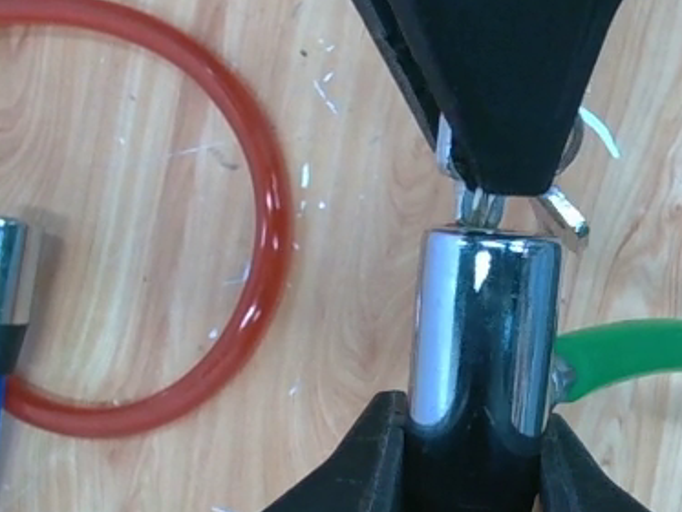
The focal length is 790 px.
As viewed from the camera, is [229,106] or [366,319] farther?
[229,106]

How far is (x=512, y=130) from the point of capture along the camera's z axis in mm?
110

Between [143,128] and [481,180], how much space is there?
247mm

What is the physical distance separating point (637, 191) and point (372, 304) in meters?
0.103

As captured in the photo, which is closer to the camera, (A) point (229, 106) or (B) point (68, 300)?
(A) point (229, 106)

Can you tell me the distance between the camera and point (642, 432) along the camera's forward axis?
24.7 cm

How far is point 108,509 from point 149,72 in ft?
0.574

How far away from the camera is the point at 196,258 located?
0.323 meters

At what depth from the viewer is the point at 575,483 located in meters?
0.098

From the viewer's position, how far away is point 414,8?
0.315ft

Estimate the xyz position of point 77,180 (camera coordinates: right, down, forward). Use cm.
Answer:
(-10.4, -3.0, 35.0)

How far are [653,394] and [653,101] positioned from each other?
9.9 cm

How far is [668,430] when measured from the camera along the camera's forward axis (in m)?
0.244

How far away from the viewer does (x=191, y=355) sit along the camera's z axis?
1.048 feet

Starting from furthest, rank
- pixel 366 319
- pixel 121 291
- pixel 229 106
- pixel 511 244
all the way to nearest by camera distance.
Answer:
pixel 121 291
pixel 229 106
pixel 366 319
pixel 511 244

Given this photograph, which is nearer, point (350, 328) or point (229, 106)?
point (350, 328)

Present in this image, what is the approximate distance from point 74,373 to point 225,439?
73 millimetres

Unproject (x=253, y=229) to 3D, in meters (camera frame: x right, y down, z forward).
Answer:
(-0.032, -0.010, 0.315)

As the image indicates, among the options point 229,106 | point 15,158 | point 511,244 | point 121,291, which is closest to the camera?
point 511,244

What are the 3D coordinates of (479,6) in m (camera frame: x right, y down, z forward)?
(0.017, -0.031, 0.098)

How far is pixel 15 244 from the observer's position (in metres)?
0.324

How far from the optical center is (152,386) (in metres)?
0.325

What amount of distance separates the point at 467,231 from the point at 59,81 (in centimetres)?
28.7
